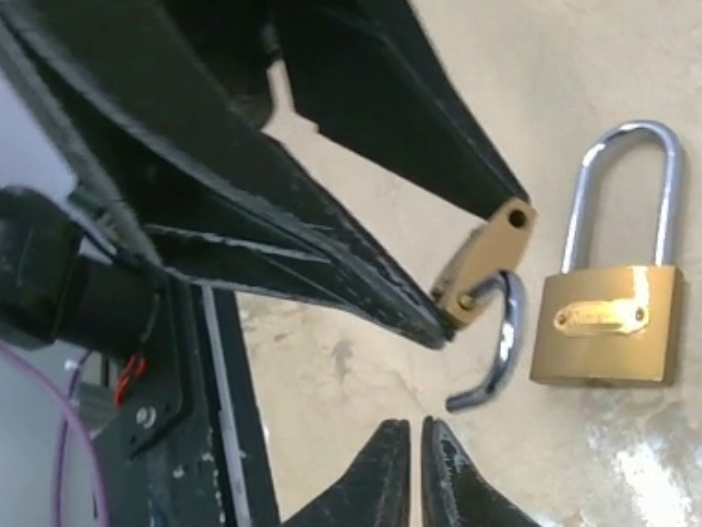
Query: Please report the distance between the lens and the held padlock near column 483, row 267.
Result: 17.9 centimetres
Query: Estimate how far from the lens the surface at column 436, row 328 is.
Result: 17.8 centimetres
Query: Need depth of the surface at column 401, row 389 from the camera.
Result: 35.2 centimetres
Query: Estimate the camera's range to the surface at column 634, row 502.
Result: 24.8 centimetres
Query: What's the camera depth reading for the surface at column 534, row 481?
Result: 28.0 centimetres
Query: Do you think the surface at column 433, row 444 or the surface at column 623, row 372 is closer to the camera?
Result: the surface at column 433, row 444
